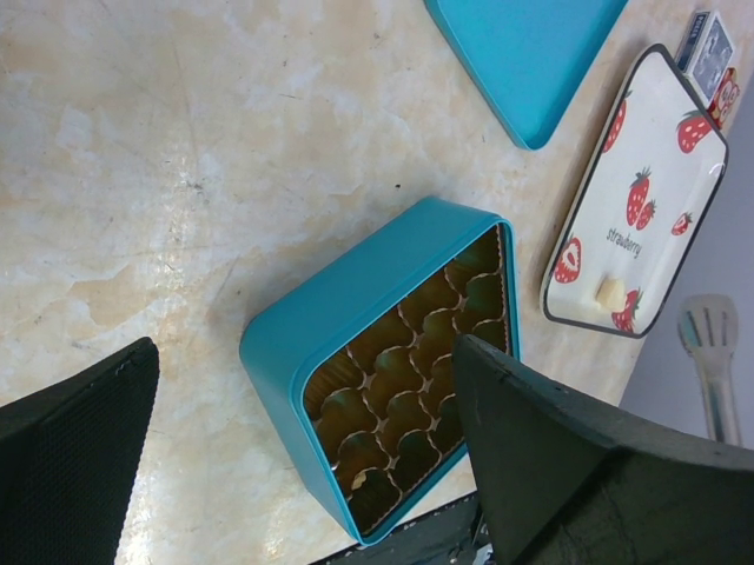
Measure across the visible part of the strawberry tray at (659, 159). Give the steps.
Real size ≈ 27.2 cm
Edge pixels: (589, 328), (690, 87)
Size in pixels = √((690 - 589)² + (328 - 87)²) = 261 px
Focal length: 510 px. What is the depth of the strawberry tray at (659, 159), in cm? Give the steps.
Depth = focal length · real size / size in pixels = 510 · 27.2 / 261 = 53.1 cm
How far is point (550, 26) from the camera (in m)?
0.372
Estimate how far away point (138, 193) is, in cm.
23.7
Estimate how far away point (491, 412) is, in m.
0.116
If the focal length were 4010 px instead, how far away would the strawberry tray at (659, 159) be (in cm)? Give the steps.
Depth = focal length · real size / size in pixels = 4010 · 27.2 / 261 = 417.9 cm
